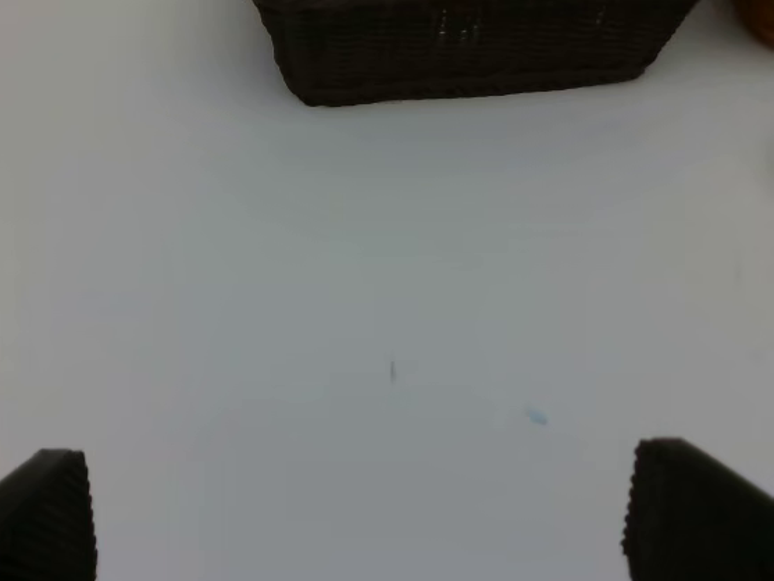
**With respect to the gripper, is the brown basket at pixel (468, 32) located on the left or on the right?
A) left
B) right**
B

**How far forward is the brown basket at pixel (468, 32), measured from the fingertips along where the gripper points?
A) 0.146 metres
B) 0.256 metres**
B

